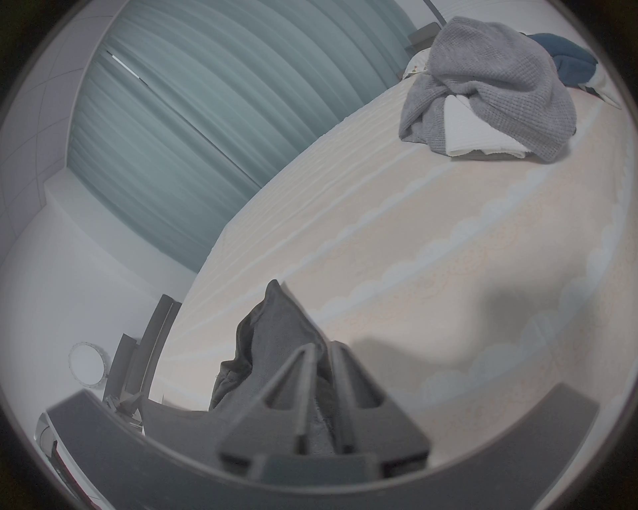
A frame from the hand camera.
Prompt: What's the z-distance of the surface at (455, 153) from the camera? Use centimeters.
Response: Around 12.4 centimeters.

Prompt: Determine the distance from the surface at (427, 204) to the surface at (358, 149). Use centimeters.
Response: Around 26.0 centimeters.

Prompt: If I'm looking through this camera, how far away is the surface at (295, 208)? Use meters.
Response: Around 0.347 meters.

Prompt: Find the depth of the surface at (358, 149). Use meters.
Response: Around 0.323 meters.

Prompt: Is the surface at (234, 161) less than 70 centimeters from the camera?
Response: No.

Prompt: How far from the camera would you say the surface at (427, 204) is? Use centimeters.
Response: Around 13.3 centimeters.

